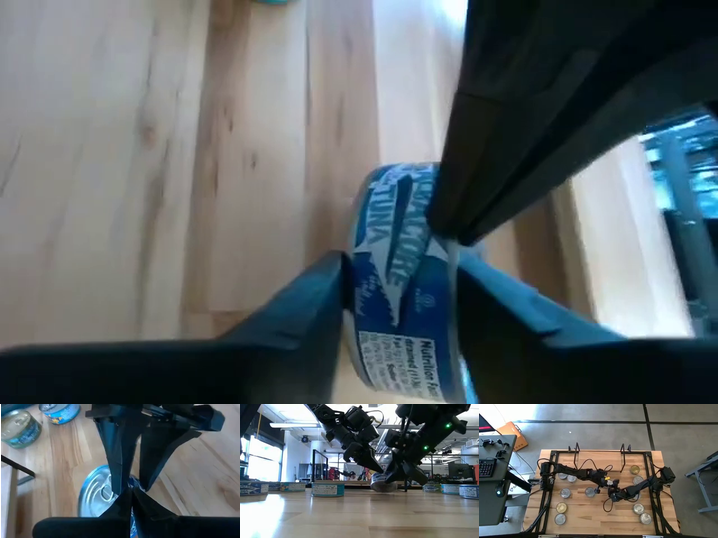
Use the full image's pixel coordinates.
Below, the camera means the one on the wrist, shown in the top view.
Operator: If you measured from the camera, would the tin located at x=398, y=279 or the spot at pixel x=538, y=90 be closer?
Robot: spot at pixel x=538, y=90
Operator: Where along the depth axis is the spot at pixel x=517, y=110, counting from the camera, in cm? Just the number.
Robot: 7.6
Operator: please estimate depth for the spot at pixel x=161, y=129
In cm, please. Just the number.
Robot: 12.2
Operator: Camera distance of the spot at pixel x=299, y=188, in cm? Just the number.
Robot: 15.2
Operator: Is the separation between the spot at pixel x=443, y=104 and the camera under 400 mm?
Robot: yes
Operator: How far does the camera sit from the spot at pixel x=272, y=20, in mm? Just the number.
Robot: 162
